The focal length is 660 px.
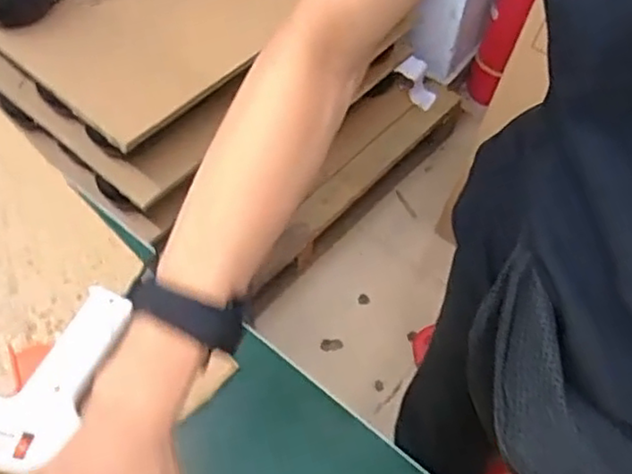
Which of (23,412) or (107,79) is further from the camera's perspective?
(107,79)

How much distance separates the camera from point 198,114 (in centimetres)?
106.4

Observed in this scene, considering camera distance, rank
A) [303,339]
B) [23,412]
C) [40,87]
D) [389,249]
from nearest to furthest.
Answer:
[23,412] → [40,87] → [303,339] → [389,249]

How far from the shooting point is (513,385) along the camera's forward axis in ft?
1.32

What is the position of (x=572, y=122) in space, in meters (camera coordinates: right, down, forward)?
(0.122, -0.055, 0.309)

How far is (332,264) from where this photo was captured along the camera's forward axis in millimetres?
1506

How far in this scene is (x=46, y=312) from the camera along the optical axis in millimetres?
620

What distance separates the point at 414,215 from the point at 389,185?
100 millimetres

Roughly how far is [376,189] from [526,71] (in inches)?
19.12

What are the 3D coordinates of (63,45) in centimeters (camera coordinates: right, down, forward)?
(-44.0, -33.3, 110.5)

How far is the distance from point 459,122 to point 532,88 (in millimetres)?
534

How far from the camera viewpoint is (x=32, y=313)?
0.62 metres

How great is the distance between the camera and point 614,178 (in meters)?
0.31

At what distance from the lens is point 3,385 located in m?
0.58

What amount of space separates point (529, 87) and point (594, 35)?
3.181 feet

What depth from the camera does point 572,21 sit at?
10.50 inches

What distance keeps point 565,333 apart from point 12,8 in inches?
43.94

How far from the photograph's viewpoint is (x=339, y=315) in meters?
1.46

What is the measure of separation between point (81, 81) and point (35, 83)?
76 millimetres

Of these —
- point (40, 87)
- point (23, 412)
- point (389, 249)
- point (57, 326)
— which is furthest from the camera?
point (389, 249)

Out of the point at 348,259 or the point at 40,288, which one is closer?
the point at 40,288

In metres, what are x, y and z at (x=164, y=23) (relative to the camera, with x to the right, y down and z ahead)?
(-0.281, -0.394, 1.175)
